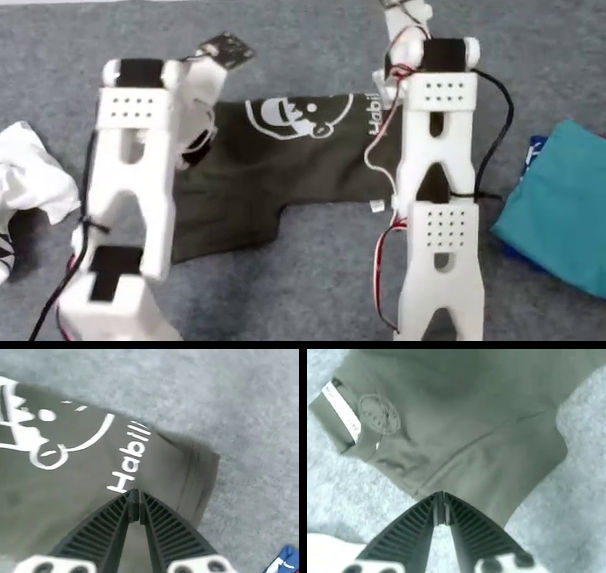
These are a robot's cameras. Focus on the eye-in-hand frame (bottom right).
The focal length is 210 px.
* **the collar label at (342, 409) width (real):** 1.2 cm.
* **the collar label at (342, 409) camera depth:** 17.5 cm.
